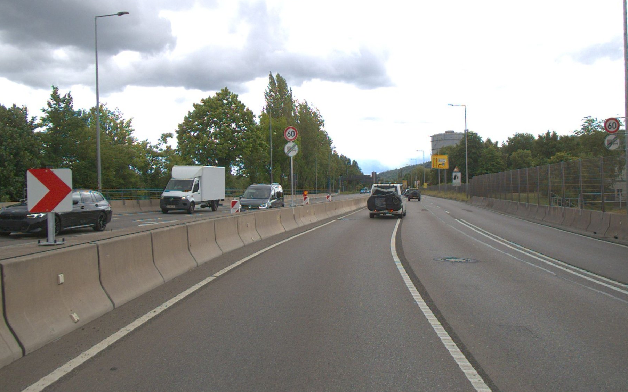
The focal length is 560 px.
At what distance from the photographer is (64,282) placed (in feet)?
20.0

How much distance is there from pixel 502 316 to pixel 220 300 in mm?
3787

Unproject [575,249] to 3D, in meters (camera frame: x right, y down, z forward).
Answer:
(7.41, 1.44, 15.84)

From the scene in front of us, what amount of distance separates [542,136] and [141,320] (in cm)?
6207

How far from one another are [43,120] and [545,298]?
123ft

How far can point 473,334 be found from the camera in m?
6.32

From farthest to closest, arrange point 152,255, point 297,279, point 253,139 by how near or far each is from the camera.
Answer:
point 253,139, point 297,279, point 152,255

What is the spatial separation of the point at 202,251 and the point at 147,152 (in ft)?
132

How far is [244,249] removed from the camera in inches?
564

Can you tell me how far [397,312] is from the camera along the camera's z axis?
721cm

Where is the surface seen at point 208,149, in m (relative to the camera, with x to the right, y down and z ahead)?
(-11.19, -4.75, 59.72)

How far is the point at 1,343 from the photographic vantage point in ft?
15.8

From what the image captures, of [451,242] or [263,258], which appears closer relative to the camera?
[263,258]

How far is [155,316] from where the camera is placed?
675 centimetres

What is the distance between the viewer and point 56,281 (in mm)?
5936

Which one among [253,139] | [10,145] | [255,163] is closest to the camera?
[10,145]

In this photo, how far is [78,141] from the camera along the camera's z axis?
36576mm

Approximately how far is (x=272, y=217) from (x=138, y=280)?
1097 cm

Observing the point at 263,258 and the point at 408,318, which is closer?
the point at 408,318

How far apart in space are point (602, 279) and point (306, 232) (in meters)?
11.3

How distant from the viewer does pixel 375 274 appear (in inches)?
414

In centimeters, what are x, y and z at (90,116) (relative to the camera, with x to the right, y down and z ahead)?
(-1573, -536, 3971)

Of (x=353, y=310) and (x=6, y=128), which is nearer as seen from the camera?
(x=353, y=310)
